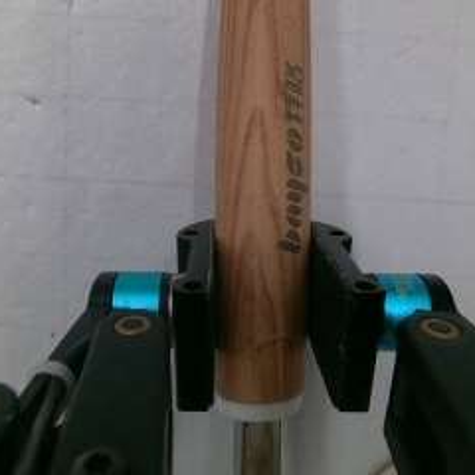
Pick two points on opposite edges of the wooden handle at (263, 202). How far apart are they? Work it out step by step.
Actual size ~ 1.8 cm
Endpoints: (216, 202), (309, 202)
Size in the image = 309 - 216 = 93 px
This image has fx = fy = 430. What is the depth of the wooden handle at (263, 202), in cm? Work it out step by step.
Depth = focal length * actual size / size in the image = 430 * 1.8 / 93 = 8.3 cm
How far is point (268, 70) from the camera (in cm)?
8.0
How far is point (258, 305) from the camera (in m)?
0.081
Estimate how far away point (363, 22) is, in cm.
10.5
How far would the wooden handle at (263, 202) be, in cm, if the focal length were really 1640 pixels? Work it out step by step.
Depth = focal length * actual size / size in the image = 1640 * 1.8 / 93 = 31.7 cm
